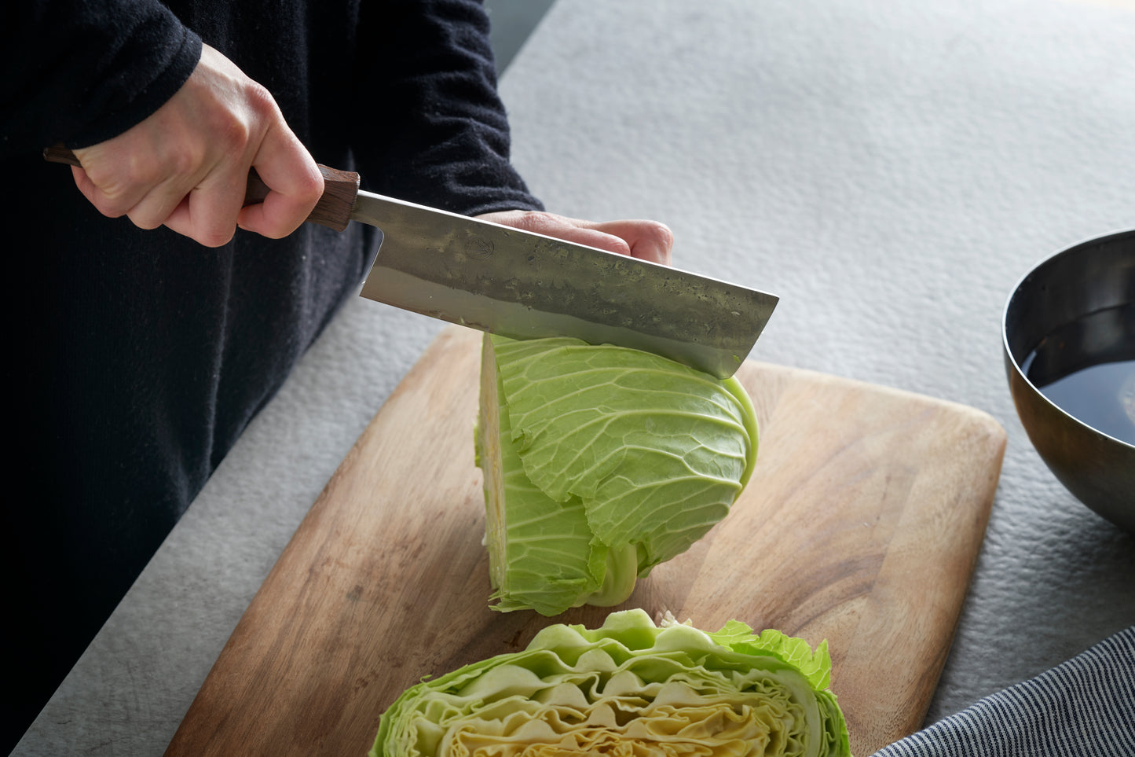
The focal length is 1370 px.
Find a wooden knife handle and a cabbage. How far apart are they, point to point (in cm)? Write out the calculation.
Wooden knife handle: at (259, 190), depth ≈ 52.2 cm
Cabbage: at (601, 468), depth ≈ 54.3 cm
Gap in the image plane ≈ 16.9 cm
Depth gap = 54.3 - 52.2 = 2.1 cm
Distance = √(gap in the image plane² + depth gap²) = √(16.9² + 2.1²) = 17.0 cm
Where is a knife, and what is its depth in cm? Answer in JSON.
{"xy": [537, 282], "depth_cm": 55.8}
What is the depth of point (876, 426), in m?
0.692
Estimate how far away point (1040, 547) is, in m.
0.672
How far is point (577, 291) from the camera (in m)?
0.558
